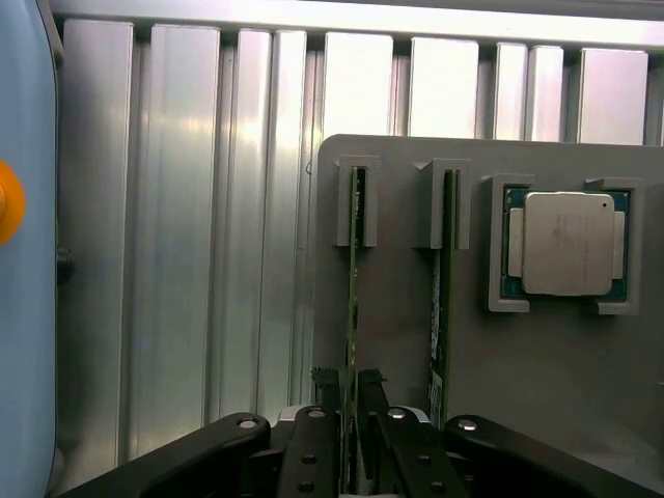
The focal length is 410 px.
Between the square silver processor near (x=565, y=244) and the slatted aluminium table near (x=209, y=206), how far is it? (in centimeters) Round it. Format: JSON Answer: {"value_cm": 16}
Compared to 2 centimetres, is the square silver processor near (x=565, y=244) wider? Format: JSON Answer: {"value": true}
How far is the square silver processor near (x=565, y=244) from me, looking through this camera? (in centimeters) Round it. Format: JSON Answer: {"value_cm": 17}
